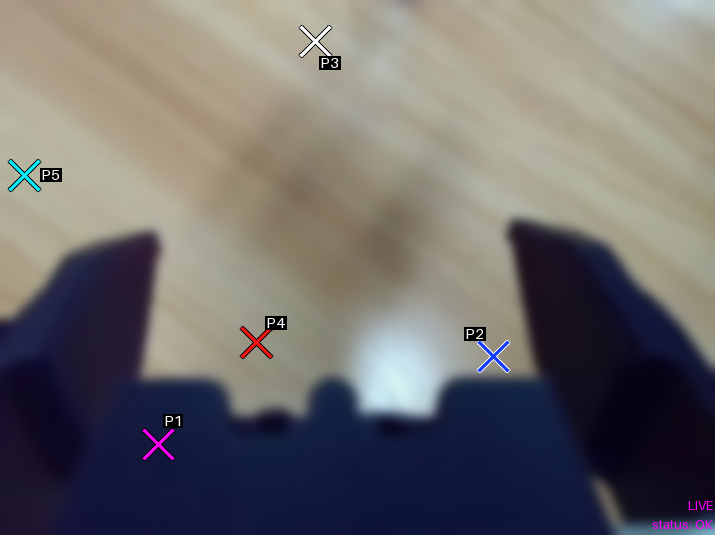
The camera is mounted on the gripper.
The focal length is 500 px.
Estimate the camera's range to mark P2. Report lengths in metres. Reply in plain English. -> The distance between the lens and mark P2 is 0.252 meters.
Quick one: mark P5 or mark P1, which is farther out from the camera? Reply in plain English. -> From the camera's viewpoint, the farther of mark P1 and mark P5 is mark P5.
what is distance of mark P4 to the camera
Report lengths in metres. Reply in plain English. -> The depth of mark P4 is 0.247 meters.
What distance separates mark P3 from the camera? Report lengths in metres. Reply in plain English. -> Relative to the camera, mark P3 sits at a depth of 0.254 meters.
